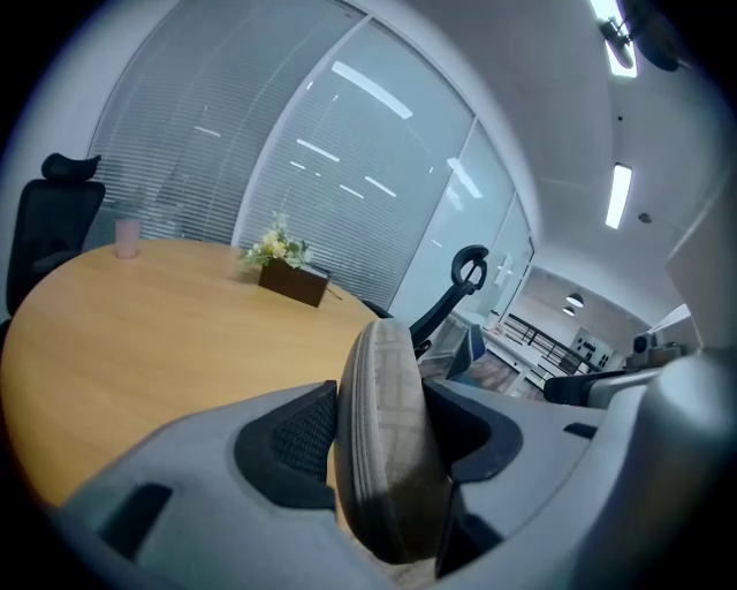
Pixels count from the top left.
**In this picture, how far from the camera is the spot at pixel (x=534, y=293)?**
Looks like 292.4 cm.

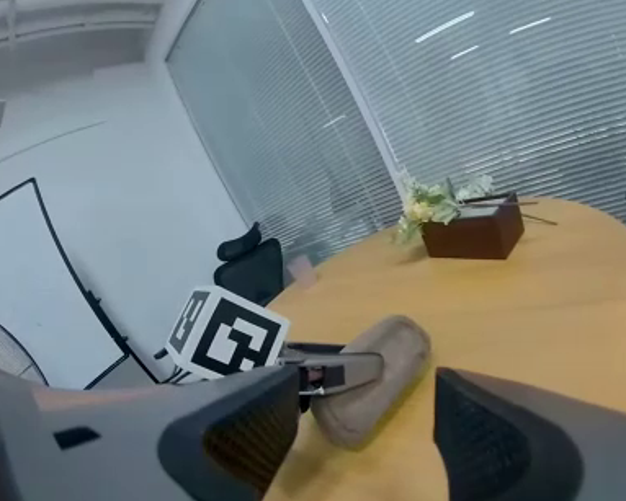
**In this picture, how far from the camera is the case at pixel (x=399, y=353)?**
Looks like 25.8 cm.

